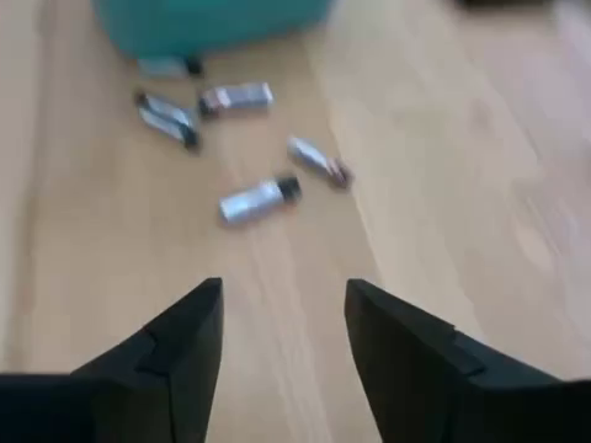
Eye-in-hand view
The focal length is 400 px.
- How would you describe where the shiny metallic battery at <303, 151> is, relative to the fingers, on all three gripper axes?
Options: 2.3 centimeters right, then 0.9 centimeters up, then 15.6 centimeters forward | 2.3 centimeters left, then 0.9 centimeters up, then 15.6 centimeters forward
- 2.3 centimeters right, then 0.9 centimeters up, then 15.6 centimeters forward
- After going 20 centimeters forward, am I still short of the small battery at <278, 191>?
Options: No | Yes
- No
